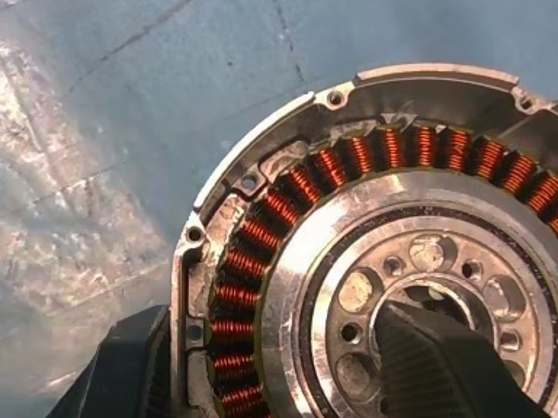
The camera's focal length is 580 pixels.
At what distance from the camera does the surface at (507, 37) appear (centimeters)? From where the picture was taken, the surface at (507, 37) is about 16.5 centimeters away.
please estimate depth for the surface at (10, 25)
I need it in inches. In camera coordinates, the surface at (10, 25) has a depth of 5.0 inches.
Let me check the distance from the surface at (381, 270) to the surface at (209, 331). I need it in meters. Straight-line distance, the surface at (381, 270) to the surface at (209, 331): 0.032 meters.
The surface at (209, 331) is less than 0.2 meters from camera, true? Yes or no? yes
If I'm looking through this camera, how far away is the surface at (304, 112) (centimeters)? The surface at (304, 112) is at a depth of 10.4 centimeters.
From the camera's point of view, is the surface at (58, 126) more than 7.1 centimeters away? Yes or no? yes
